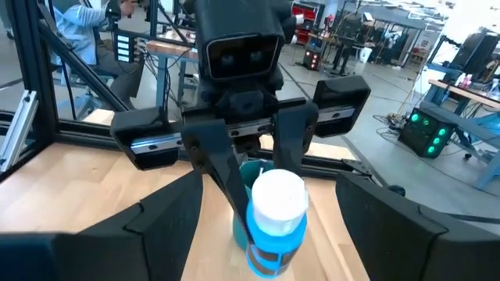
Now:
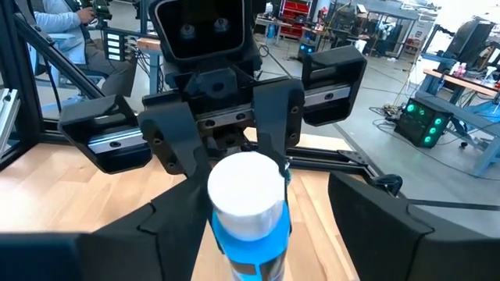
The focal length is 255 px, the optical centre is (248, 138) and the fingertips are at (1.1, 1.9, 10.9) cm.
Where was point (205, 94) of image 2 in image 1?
[235, 110]
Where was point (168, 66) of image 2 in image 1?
[204, 84]
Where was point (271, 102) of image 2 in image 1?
[292, 122]
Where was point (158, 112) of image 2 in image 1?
[199, 125]
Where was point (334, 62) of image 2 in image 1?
[344, 90]
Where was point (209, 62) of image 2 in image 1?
[240, 82]
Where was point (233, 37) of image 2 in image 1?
[263, 64]
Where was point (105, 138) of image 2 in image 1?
[145, 141]
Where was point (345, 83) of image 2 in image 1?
[351, 104]
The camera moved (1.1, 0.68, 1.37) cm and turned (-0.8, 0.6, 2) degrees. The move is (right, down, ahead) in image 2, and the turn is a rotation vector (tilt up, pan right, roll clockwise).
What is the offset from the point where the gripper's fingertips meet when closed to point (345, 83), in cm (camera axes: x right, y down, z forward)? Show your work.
In image 1: (351, 104)
Lens distortion: small
Without the rotation = (351, 104) rotated by (0.8, -0.6, -2) degrees = (347, 97)
Disparity in y = 97 - 83 = 14 px
Pixels from centre = 97 - 138 = -41 px
Depth = (focal length × move down - pixels from centre × move ahead) / disparity = (255 × 0.68 - (-41) × 1.37) / 14 = (173.4 - (-56.17)) / 14 = 229.57 / 14 = 16.4 cm
Right of the camera = (x - centre x) × depth / focal length = (345 - 248) × 16.4 / 255 = 6.2 cm
Down from the camera = (y - centre y) × depth / focal length = (83 - 138) × 16.4 / 255 = -3.5 cm
From the fingertips = (right, down, depth) - fingertips = (6.2, -3.5, 16.4) - (1.1, 1.9, 10.9) = (5.1, -5.4, 5.5) cm
Would closing now pinch that exact spot? no
